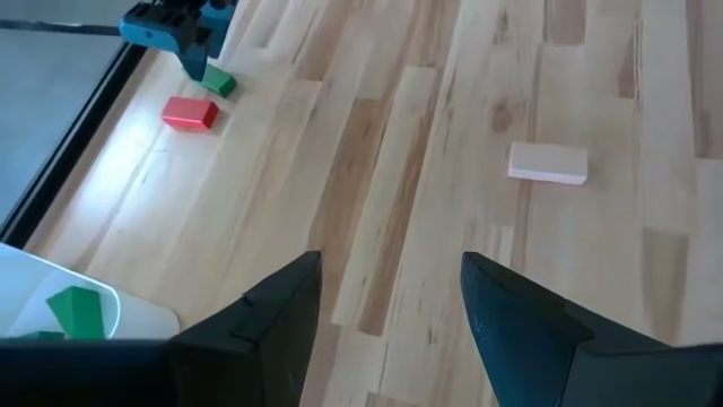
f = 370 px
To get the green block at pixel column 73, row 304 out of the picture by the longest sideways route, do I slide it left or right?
right
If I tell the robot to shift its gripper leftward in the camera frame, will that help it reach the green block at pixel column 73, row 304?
yes
